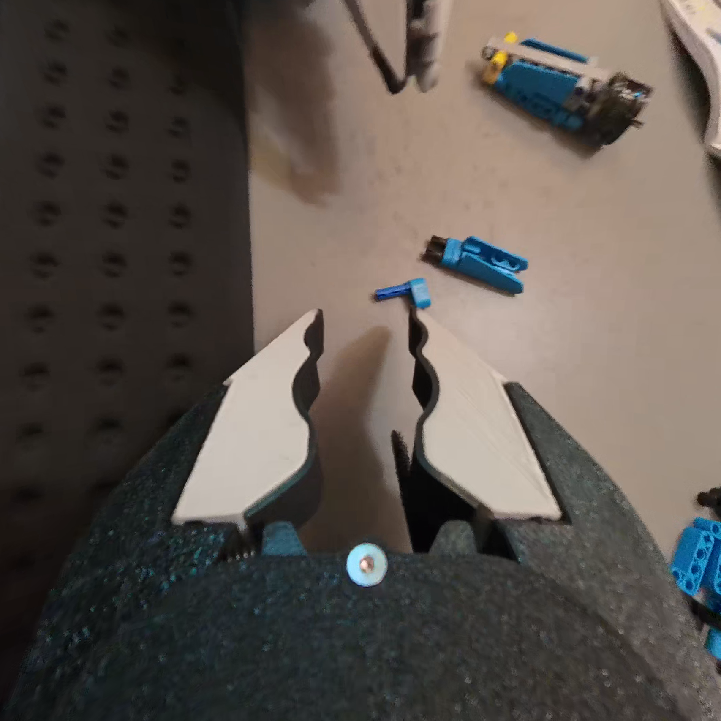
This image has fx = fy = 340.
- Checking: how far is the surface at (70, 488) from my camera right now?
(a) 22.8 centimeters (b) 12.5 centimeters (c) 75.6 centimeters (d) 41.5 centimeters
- b
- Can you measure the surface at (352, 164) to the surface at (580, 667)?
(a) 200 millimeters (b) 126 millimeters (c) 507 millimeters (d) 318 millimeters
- a
